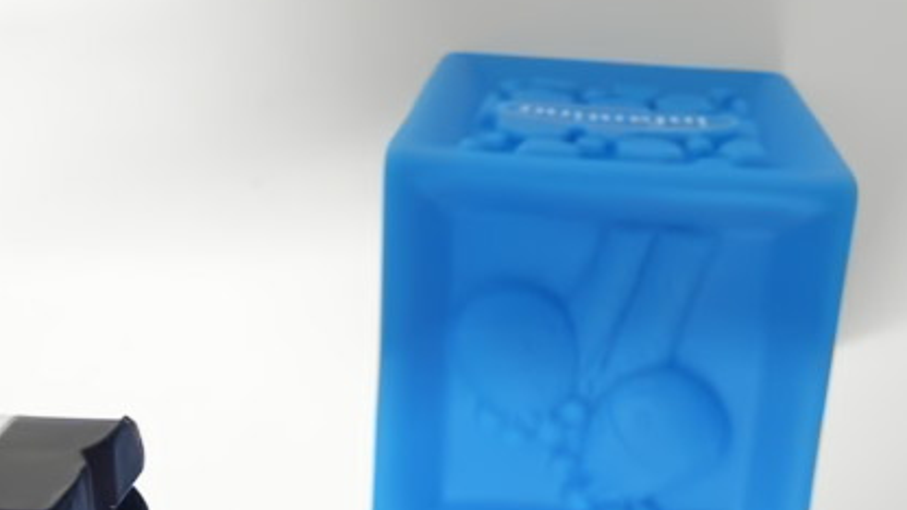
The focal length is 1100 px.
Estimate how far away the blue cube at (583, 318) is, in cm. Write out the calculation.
Physical span ≈ 5.2 cm
Opposite edges: (384, 306), (833, 334)
Apparent span = √((833 − 384)² + (334 − 306)²) = 450 px
Distance from the camera = focal length × physical span ÷ apparent span = 1100 × 5.2 ÷ 450 = 12.7 cm
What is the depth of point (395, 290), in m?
0.127
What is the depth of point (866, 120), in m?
0.173
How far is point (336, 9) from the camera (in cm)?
16.9
